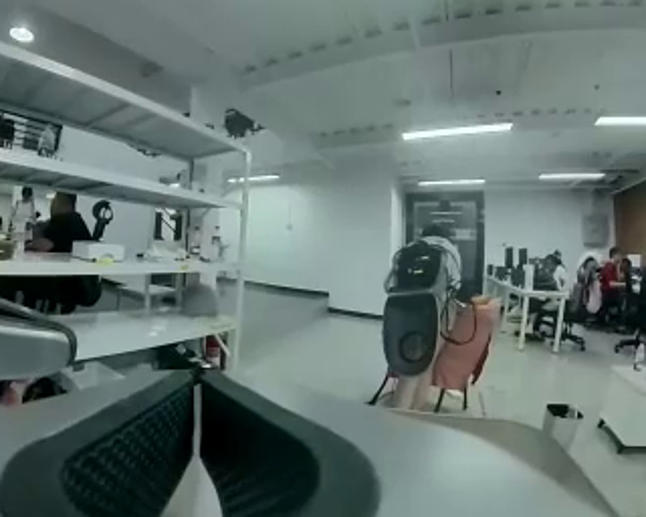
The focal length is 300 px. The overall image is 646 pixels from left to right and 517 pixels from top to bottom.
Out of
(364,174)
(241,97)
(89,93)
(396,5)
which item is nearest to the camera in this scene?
(89,93)

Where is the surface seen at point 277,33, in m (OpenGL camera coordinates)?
(-0.251, 1.924, -2.245)

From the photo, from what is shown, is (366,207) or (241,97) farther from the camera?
(366,207)

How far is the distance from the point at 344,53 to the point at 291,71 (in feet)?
1.72

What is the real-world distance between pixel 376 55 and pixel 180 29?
1.69 metres

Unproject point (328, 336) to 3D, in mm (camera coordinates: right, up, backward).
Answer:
(97, -1080, -4400)

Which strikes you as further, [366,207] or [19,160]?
[366,207]

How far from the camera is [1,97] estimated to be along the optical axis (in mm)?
829

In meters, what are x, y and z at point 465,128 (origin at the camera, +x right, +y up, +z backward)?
(1.665, 1.375, -3.377)

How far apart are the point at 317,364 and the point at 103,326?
232.6 cm

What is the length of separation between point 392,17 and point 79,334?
309.8 centimetres

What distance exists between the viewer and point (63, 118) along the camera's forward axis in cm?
124.0

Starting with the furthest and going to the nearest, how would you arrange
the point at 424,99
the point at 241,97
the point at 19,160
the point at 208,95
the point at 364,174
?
the point at 364,174 → the point at 424,99 → the point at 241,97 → the point at 208,95 → the point at 19,160

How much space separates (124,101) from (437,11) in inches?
94.49

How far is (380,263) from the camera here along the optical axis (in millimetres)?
5737

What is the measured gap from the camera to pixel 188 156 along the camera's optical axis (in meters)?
2.23

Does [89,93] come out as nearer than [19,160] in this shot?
No

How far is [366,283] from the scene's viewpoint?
19.019 ft

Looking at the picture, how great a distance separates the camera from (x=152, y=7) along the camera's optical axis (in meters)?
1.63

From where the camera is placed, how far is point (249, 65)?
105.75 inches

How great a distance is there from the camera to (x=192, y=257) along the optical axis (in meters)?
1.91

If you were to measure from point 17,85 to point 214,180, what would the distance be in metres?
1.73

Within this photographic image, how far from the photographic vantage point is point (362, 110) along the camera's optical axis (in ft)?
12.60
